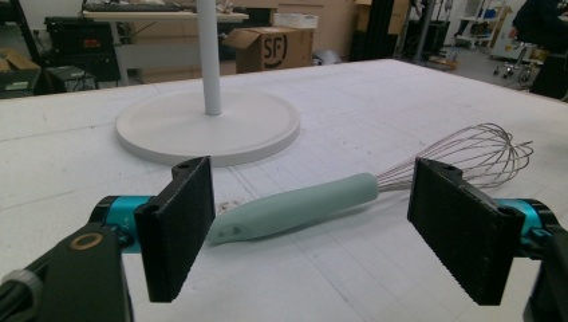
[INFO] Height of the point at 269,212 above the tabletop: 1.9 cm
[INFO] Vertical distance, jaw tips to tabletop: 8.4 cm
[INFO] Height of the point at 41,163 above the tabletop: 0.0 cm
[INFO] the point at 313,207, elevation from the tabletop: 1.7 cm
